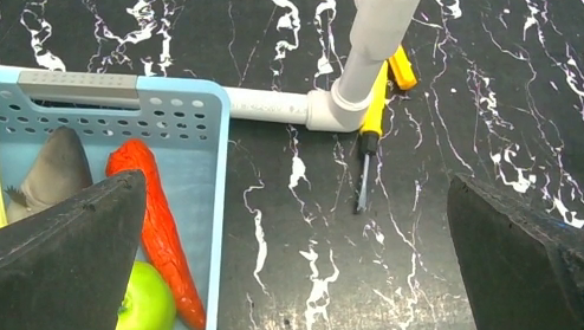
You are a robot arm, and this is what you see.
Report the depth difference of the worktop at (544, 72) with respect to the grey fish at (53, 173).
12.7 centimeters
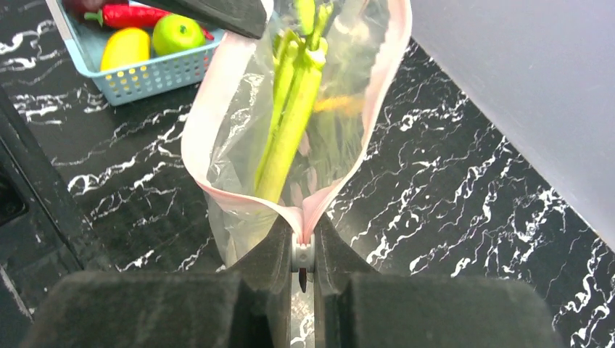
Report the depth difference of the point at (494, 55) with respect to the apple at (178, 32).
13.7 centimeters
